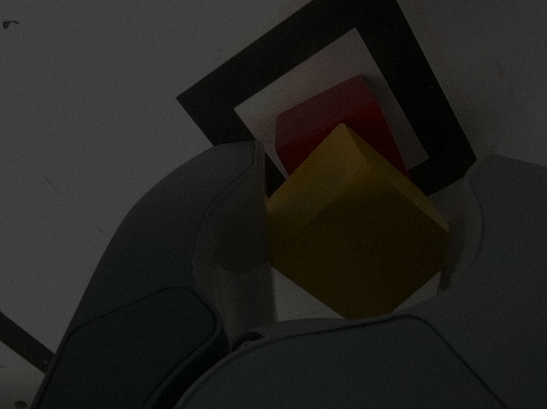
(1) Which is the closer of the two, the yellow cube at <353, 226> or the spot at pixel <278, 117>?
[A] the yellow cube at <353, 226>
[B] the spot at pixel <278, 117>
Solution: [A] the yellow cube at <353, 226>
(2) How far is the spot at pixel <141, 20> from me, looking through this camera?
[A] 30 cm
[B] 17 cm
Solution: [B] 17 cm
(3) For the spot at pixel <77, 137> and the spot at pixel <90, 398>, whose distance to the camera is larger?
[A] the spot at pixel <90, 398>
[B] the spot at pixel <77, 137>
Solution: [B] the spot at pixel <77, 137>
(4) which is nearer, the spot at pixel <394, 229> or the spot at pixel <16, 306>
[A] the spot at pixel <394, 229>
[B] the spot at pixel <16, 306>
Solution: [A] the spot at pixel <394, 229>
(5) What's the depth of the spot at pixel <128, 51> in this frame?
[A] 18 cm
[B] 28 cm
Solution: [A] 18 cm
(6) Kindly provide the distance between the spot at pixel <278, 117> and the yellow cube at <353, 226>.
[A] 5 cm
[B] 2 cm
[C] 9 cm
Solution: [C] 9 cm
